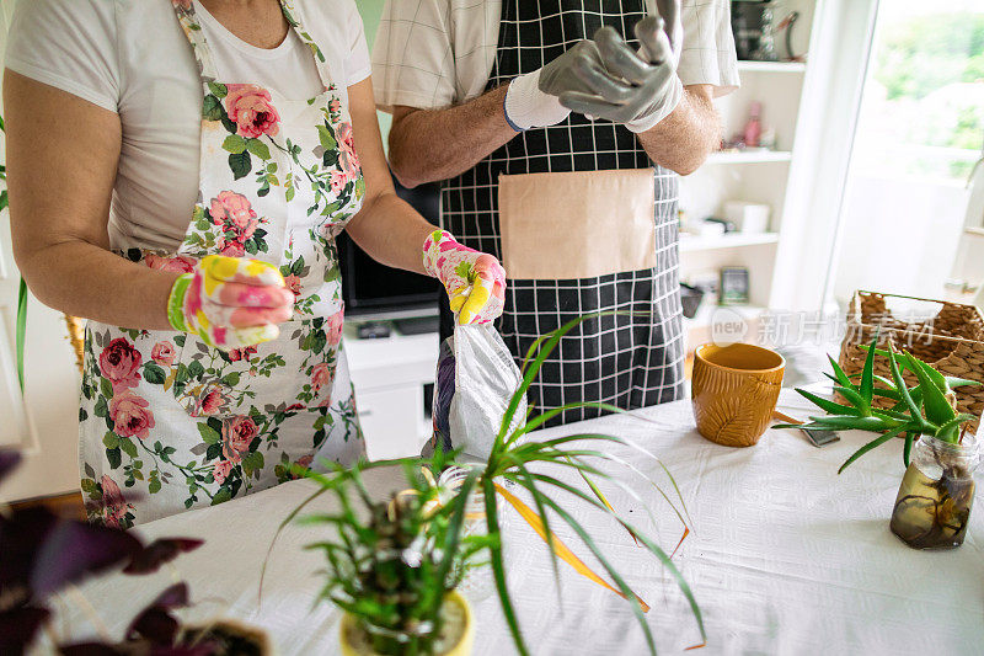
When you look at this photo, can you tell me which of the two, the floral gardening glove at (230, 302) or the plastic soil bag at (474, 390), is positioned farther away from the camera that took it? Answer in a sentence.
When the floral gardening glove at (230, 302) and the plastic soil bag at (474, 390) are compared by camera distance, the farther is the plastic soil bag.
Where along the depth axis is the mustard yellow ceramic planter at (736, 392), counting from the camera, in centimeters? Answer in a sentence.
Looking through the camera, the mustard yellow ceramic planter at (736, 392) is about 104.4 cm away.
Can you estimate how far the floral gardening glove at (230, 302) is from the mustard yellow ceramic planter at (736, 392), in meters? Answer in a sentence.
In the real scene, the mustard yellow ceramic planter at (736, 392) and the floral gardening glove at (230, 302) are separated by 0.659 m, point to point.
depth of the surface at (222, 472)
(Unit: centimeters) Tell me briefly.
The surface at (222, 472) is at a depth of 110.5 cm.
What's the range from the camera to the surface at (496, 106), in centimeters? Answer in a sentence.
The camera sees the surface at (496, 106) at a depth of 119.5 cm.
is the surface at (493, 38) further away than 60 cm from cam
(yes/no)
yes
